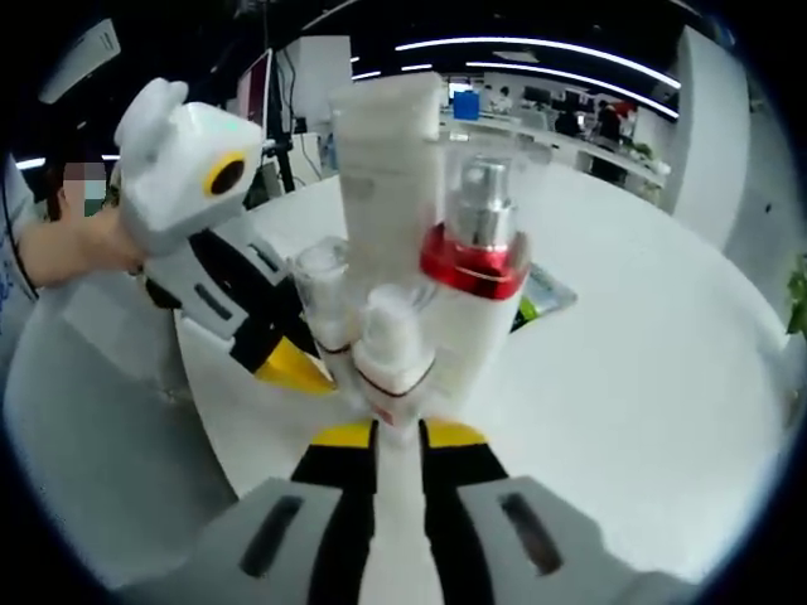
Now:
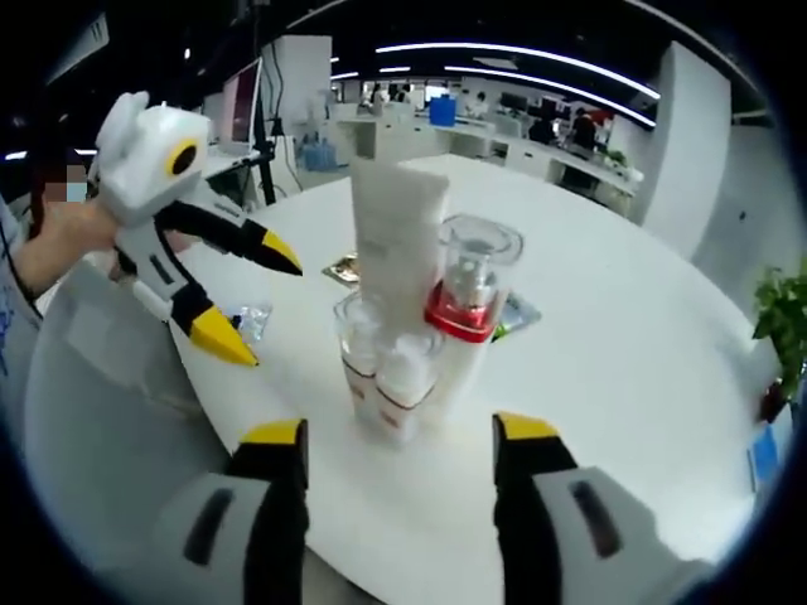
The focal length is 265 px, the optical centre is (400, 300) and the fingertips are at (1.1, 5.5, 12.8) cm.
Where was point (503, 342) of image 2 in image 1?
[533, 326]
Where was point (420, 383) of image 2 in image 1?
[411, 360]
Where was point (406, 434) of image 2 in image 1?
[403, 432]
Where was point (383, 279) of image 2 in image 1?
[370, 226]
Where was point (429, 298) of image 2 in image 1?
[426, 240]
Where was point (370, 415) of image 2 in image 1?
[352, 407]
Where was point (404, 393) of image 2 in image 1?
[389, 375]
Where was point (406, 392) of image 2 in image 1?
[392, 373]
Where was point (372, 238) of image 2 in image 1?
[353, 173]
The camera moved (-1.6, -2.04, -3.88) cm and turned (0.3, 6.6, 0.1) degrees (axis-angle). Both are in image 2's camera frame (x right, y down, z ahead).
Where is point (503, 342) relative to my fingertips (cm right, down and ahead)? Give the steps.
Match in image 1: (533, 326)
Lens distortion: small
Corrected for the turn = (533, 326) rotated by (-0.3, -6.6, -0.1) degrees = (497, 326)
Parallax in y = 326 − 342 = -16 px
Pixels from centre = 326 − 300 = 26 px
Depth = (focal length × move down − pixels from centre × move ahead) ÷ parallax = (265 × (-2.04) − 26 × (-3.88)) ÷ (-16) = (-540.6 − (-100.88)) ÷ (-16) = -439.72 ÷ (-16) = 27.5 cm
Right of the camera ≈ 11.3 cm
Down from the camera ≈ 4.7 cm
From the fingertips = (right, down, depth) − fingertips = (11.3, 4.7, 27.5) − (1.1, 5.5, 12.8) = (10.2, -0.8, 14.7) cm
Between the fingers? no
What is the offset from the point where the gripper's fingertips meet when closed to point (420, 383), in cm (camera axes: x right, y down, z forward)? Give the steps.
Match in image 1: (411, 360)
Lens distortion: small
Corrected for the turn = (411, 360) rotated by (-0.3, -6.6, -0.1) degrees = (381, 362)
Parallax in x = 381 − 420 = -39 px
Pixels from centre = 381 − 400 = -19 px
Depth = (focal length × move right − pixels from centre × move ahead) ÷ parallax = (265 × (-1.6) − (-19) × (-3.88)) ÷ (-39) = (-424 − 73.72) ÷ (-39) = -497.72 ÷ (-39) = 12.8 cm
Right of the camera ≈ 1.0 cm
Down from the camera ≈ 4.2 cm
From the fingertips = (right, down, depth) − fingertips = (1.0, 4.2, 12.8) − (1.1, 5.5, 12.8) = (-0.1, -1.3, 0.0) cm
Between the fingers? maybe
